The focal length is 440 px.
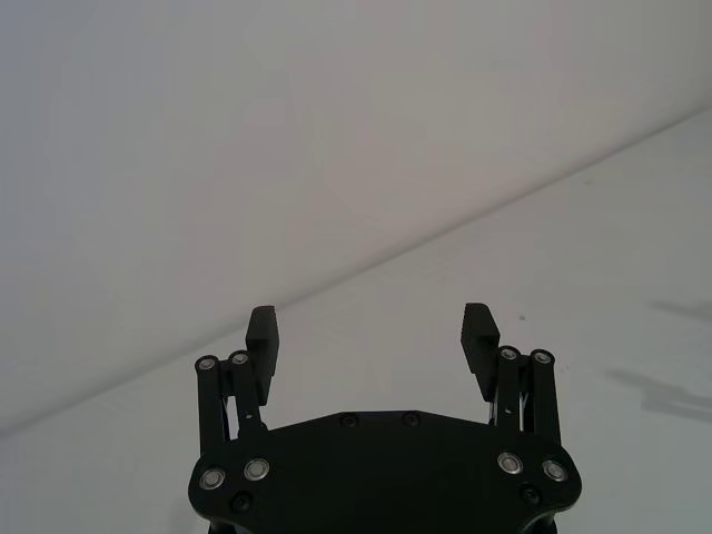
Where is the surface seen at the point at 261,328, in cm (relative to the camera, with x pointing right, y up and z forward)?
(-3.2, -2.1, 15.3)

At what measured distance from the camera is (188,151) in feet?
0.956

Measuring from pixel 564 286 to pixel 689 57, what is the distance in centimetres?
45.2

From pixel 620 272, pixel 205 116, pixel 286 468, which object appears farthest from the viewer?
pixel 620 272

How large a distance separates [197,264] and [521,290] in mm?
264

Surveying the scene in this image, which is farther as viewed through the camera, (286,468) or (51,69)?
(51,69)

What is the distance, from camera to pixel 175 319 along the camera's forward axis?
0.337 m

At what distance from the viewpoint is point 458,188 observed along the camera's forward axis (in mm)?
460

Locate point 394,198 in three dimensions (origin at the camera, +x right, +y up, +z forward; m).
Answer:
(0.037, 0.067, 0.415)

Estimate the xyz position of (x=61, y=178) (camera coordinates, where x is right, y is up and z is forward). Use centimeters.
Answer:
(-17.3, 5.3, 25.6)

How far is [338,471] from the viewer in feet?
0.309

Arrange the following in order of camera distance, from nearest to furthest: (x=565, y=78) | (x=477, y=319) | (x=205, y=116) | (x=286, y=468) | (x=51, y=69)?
(x=286, y=468)
(x=477, y=319)
(x=51, y=69)
(x=205, y=116)
(x=565, y=78)

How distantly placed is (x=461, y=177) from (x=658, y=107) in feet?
1.182

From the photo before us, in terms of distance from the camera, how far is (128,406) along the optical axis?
0.988 ft

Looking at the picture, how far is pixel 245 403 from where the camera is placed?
125mm

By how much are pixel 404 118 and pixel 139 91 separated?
212 millimetres

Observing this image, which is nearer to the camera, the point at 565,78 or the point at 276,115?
the point at 276,115

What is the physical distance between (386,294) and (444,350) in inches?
3.33

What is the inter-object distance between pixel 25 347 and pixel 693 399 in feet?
1.384

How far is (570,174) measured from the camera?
1.837 ft

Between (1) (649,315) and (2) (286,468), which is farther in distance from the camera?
(1) (649,315)

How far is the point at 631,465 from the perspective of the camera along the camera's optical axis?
232 mm

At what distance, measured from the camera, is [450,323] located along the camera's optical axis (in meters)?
0.344
